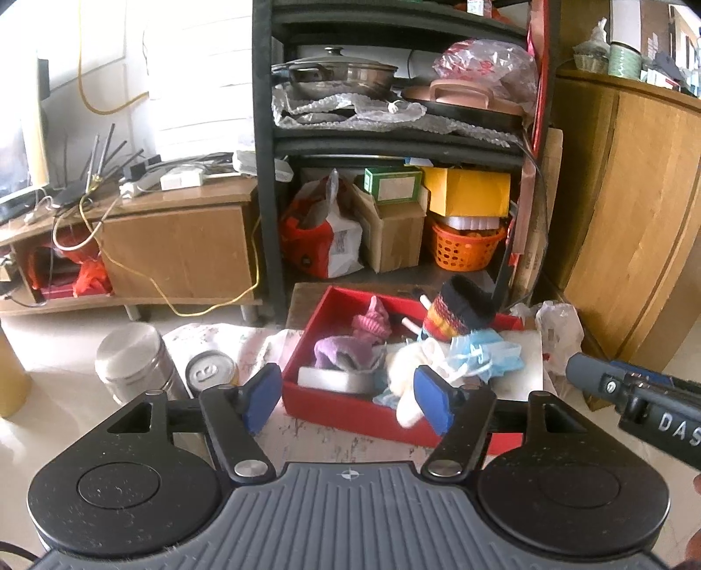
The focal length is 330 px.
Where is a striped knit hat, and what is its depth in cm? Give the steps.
Location: (456, 314)
Opposite edges: (434, 298), (483, 329)
Apparent size = √((483 - 434)² + (329 - 298)²) = 58 px
Real size ≈ 6.0 cm
Distance from the camera = focal length · real size / apparent size = 330 · 6.0 / 58 = 34.1 cm
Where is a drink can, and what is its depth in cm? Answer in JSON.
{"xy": [210, 373], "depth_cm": 28.0}
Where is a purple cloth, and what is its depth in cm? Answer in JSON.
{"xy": [338, 350], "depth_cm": 30.5}
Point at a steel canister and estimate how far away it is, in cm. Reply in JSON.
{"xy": [131, 359], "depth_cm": 19.6}
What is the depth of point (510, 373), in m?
0.318
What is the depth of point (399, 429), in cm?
32.4
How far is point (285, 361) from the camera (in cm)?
43.8
